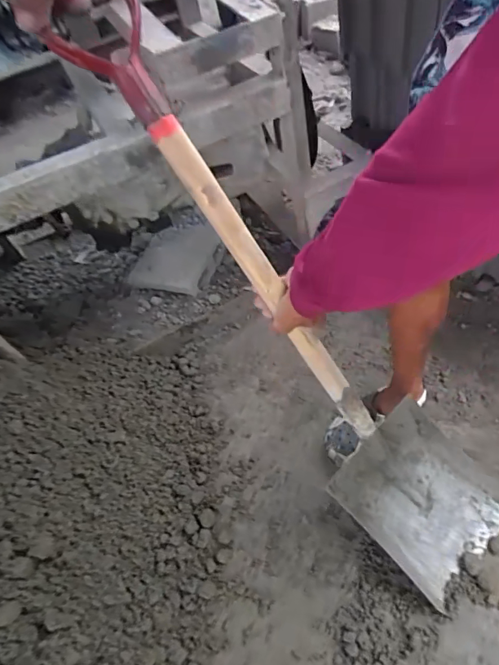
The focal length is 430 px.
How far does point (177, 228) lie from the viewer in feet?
4.440

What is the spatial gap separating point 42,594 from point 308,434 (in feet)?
1.780

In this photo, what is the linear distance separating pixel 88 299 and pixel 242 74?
75.8 centimetres

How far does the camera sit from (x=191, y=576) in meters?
0.803

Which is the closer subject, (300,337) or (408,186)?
(408,186)

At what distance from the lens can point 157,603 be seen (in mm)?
766

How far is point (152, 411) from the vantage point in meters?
1.009

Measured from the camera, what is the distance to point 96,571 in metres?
0.755

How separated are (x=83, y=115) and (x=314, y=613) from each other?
3.882 feet

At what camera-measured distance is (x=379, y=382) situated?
98.4 cm

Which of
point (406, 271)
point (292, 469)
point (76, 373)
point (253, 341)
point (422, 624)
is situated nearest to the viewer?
point (406, 271)

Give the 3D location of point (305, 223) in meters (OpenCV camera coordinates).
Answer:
(0.150, -0.286, 1.114)

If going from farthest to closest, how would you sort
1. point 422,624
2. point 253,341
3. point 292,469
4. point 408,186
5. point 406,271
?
point 253,341 > point 292,469 > point 422,624 > point 406,271 > point 408,186

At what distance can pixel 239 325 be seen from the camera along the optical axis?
3.923 feet

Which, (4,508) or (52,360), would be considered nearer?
(4,508)

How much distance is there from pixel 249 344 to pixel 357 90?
2.823 feet

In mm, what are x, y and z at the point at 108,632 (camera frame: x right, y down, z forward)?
(-223, 481, 716)

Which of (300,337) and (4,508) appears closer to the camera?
(300,337)

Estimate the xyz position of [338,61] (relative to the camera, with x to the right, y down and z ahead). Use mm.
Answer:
(471, -1423, 2220)

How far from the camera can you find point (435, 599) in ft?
2.300

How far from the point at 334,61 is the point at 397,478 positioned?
7.392ft

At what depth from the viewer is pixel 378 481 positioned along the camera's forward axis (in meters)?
0.756

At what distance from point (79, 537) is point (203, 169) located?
65.1cm
